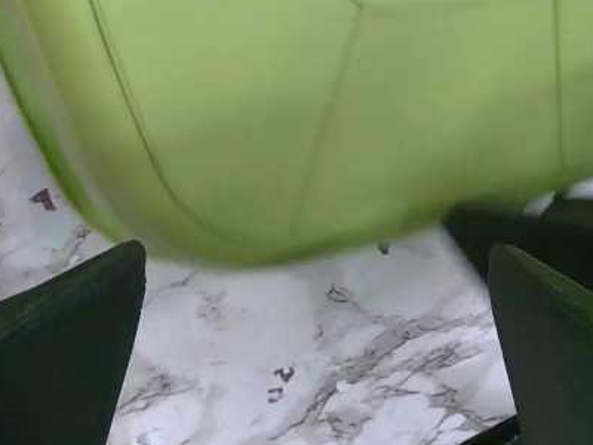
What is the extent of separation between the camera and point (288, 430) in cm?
30.0

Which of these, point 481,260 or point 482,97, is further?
point 482,97

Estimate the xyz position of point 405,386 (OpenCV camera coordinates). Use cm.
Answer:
(5.9, 8.9, 31.8)

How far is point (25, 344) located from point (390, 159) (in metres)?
0.118

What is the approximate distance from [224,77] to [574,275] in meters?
0.105

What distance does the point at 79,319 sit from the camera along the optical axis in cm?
11.6

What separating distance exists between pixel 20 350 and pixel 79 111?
2.86 inches

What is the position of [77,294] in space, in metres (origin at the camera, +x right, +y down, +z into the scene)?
(-0.041, 0.013, 0.115)

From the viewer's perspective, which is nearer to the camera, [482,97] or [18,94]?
[482,97]

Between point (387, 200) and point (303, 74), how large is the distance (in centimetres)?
4.9

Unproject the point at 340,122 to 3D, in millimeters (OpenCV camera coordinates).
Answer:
(13, -30, 172)

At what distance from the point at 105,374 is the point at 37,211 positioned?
123mm

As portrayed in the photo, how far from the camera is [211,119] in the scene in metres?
0.158

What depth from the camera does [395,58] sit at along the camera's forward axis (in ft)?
0.564

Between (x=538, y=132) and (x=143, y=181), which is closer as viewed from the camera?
(x=143, y=181)

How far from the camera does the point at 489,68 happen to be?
0.604 ft

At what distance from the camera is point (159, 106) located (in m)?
0.153

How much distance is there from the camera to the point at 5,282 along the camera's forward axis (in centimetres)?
23.5

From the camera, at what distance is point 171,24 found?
0.148 metres

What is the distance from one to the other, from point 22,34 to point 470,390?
291mm

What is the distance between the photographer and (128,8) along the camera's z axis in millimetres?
143

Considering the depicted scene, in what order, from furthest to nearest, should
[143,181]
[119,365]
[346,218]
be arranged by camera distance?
[346,218], [143,181], [119,365]

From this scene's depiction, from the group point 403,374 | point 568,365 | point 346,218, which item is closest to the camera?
point 568,365
